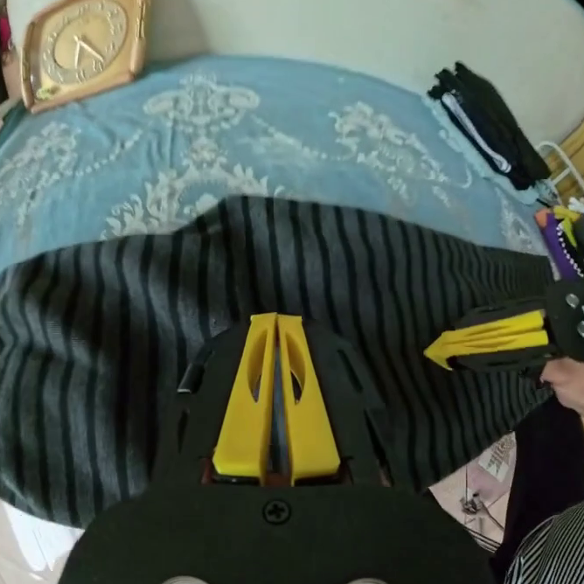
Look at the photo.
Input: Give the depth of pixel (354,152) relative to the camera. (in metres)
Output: 0.44m
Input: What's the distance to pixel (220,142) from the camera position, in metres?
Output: 0.37m
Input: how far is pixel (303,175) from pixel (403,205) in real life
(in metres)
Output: 0.18m
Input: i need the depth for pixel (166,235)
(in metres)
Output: 0.27m
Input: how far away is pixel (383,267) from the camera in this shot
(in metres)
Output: 0.29m
